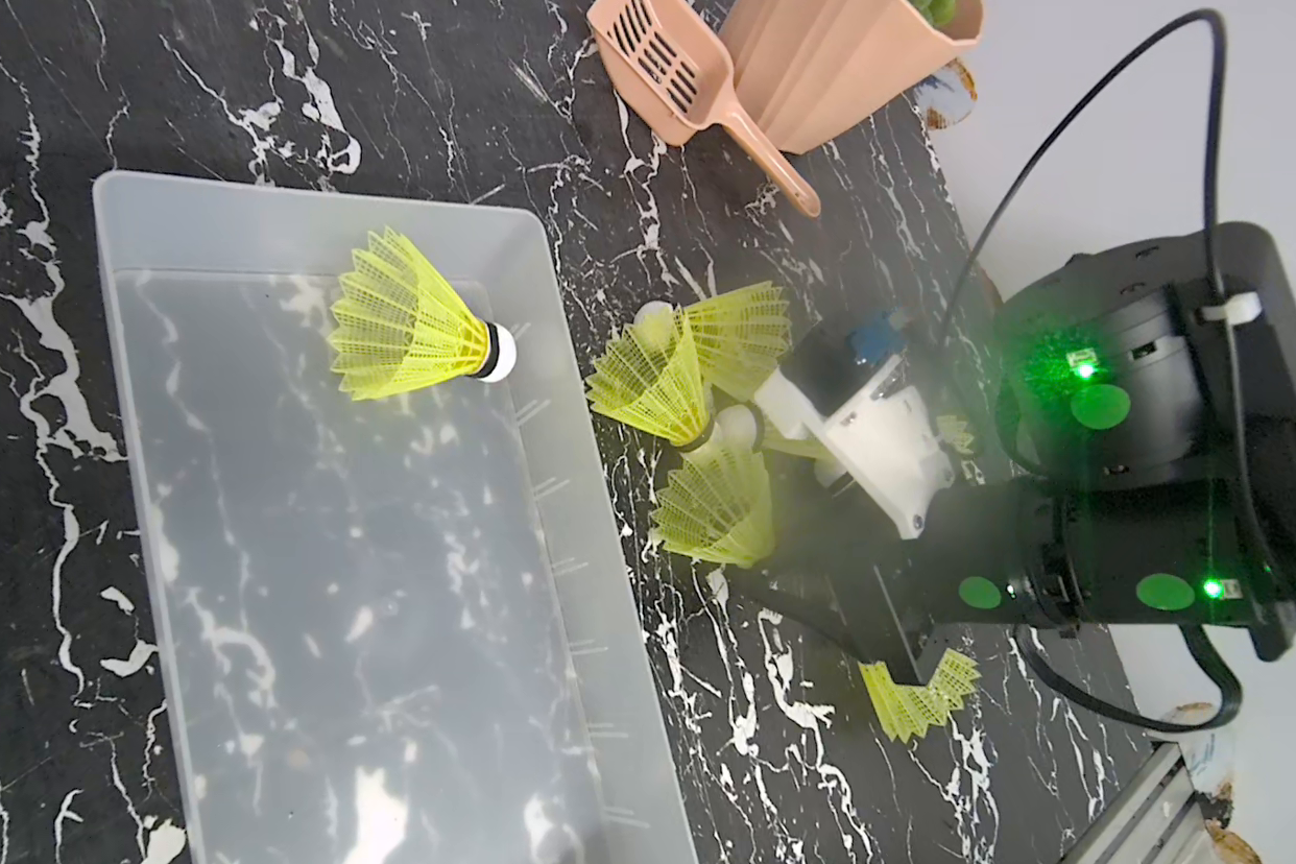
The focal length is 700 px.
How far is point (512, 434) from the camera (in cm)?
34.1
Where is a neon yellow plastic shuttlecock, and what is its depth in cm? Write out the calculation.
Position in the image: (412, 338)
Endpoints: (352, 397), (452, 289)
Size in the image = sqrt((452 - 352)^2 + (397 - 289)^2) = 147 px
True size: about 5.8 cm
Distance = focal length * true size / size in the image = 700 * 5.8 / 147 = 27.6 cm
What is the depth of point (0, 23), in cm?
27.0
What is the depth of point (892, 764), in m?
0.43
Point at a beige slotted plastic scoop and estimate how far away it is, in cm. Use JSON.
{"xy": [663, 51], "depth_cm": 47.0}
